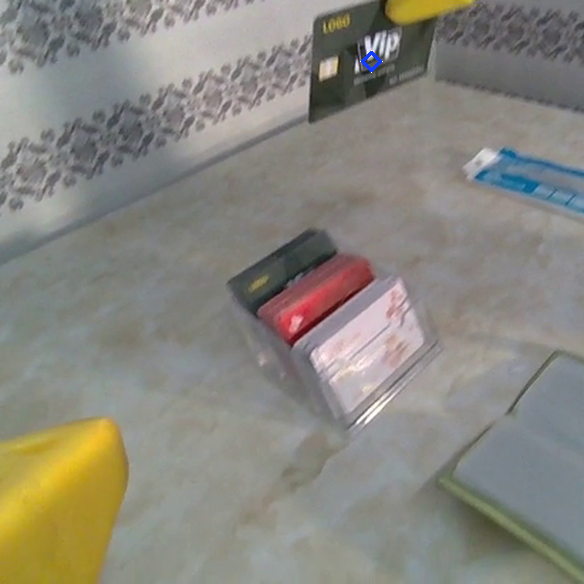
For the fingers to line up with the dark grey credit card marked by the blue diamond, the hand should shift 0.001 m right.
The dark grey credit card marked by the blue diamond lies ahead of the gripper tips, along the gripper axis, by 0.213 m.
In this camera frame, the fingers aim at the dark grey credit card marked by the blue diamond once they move up.
